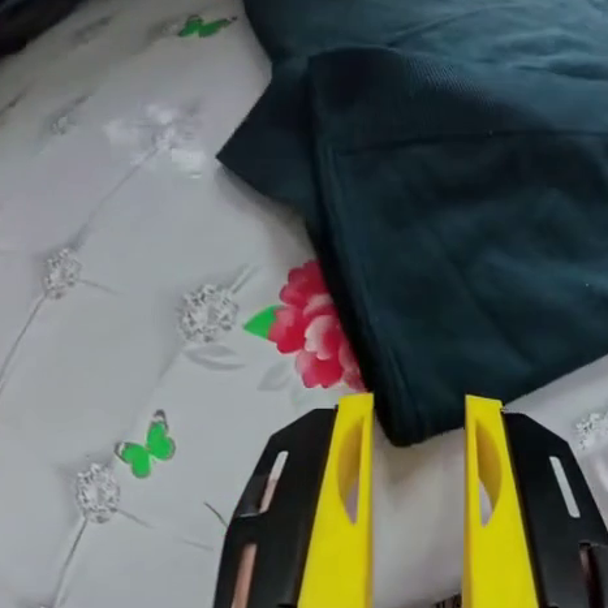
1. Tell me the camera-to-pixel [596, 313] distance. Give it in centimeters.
16.2
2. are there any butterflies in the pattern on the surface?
yep, green ones
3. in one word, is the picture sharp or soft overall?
soft
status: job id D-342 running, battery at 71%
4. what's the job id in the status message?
the job id is D-342.
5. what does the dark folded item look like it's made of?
some kind of soft fabric
